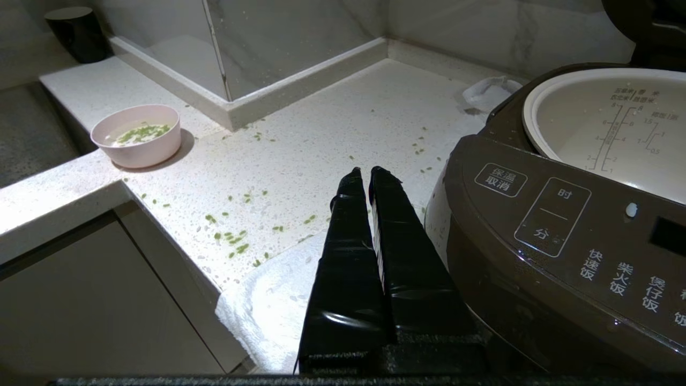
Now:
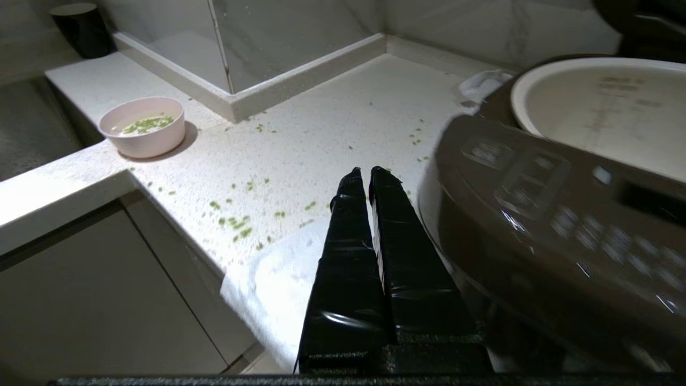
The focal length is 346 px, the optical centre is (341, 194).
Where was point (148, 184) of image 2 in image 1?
[142, 196]
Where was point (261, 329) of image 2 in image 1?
[257, 353]
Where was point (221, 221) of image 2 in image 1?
[216, 236]
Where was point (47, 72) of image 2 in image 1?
[42, 77]
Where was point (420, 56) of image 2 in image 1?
[422, 60]
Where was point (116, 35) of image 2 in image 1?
[112, 39]
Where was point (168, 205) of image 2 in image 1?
[162, 219]
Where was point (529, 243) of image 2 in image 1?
[551, 289]
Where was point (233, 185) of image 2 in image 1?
[230, 197]
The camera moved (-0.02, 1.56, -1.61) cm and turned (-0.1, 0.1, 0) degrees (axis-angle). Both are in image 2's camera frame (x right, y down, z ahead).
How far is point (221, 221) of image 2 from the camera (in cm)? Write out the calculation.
Match in image 1: (216, 236)
Lens distortion: small
Corrected for the turn = (216, 236) rotated by (0.1, -0.1, 0) degrees = (215, 235)
Shift in y = 235 - 221 = 14 px
Pixels from centre = 235 - 194 = 41 px
Depth = (focal length · move down - pixels from centre · move ahead) / shift = (346 · 1.56 - 41 · (-1.61)) / 14 = (539.76 - (-66.01)) / 14 = 605.77 / 14 = 43.3 cm
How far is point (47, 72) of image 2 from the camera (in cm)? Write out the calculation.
Match in image 1: (42, 77)
Lens distortion: small
Corrected for the turn = (42, 77) rotated by (0.1, -0.1, 0) degrees = (41, 76)
Shift in x = 41 - 47 = -6 px, too small to triangulate
Estimated depth ≈ 76.0 cm
